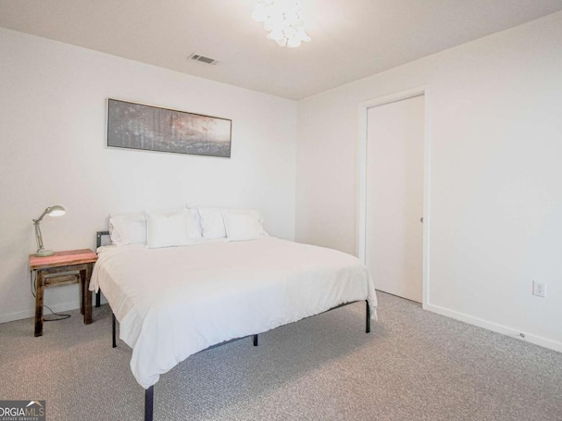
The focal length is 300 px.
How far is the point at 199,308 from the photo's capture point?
5.22 feet

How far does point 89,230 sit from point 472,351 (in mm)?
3580

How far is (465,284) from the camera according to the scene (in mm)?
2868

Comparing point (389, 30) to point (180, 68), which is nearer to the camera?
point (389, 30)

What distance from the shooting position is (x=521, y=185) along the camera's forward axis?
2.51 meters

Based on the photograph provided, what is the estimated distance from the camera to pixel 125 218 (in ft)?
10.1

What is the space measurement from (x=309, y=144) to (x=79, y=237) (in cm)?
312

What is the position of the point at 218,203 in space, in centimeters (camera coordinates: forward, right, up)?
(393, -81, 10)

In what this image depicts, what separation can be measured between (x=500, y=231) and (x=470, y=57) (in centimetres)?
160

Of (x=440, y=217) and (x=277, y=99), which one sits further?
(x=277, y=99)

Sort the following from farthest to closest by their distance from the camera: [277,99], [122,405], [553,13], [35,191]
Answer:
[277,99] → [35,191] → [553,13] → [122,405]

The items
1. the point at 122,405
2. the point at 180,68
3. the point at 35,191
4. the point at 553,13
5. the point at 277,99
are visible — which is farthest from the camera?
the point at 277,99

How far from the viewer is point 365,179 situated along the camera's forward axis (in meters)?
3.84

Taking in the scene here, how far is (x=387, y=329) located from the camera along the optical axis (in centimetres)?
265

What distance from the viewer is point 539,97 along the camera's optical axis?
2.42 m

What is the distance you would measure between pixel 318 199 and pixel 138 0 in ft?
9.90

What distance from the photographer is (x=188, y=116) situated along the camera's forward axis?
12.0 ft

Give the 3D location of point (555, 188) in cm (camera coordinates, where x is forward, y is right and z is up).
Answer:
(235, 211, 17)

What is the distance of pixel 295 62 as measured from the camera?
3.28m

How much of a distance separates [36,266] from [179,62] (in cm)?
240

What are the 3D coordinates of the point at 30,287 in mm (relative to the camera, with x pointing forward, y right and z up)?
(2830, -2346, -718)

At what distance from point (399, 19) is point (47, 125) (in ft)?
10.7
